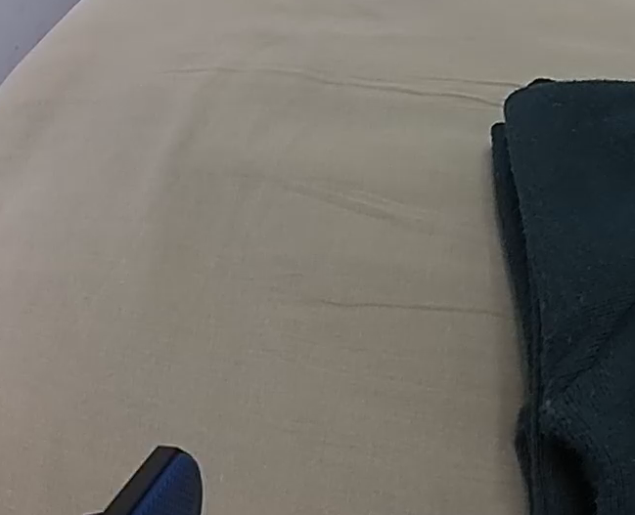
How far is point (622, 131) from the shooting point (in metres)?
0.205

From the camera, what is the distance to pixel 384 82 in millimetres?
308

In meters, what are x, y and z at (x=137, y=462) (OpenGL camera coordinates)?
(-0.063, -0.068, -0.190)

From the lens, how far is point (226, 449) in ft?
0.614

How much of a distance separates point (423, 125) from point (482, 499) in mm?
177

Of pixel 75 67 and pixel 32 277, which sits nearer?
pixel 32 277

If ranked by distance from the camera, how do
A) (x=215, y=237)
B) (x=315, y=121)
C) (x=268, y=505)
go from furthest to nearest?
(x=315, y=121) > (x=215, y=237) > (x=268, y=505)

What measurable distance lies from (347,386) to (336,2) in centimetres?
28.4

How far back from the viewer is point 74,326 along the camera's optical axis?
0.235 metres

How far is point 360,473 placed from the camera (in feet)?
0.568

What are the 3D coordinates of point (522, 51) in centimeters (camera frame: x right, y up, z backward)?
(11.2, 11.8, -31.1)

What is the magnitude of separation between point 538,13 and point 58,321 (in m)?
0.321

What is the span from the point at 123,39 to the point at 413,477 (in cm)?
37.0

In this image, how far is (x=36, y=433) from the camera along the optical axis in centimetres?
20.5

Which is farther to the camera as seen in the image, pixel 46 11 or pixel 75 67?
pixel 46 11

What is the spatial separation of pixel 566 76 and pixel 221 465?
9.97 inches

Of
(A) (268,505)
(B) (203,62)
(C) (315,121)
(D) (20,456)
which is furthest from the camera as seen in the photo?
(B) (203,62)

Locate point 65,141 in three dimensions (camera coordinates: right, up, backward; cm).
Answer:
(-15.2, 6.8, -33.2)

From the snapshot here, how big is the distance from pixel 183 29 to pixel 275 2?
2.64 inches

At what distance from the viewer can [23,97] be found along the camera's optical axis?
1.264 ft

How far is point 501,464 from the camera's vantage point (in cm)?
16.5

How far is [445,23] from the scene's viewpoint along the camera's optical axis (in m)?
0.342

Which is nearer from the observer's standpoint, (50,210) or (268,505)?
(268,505)
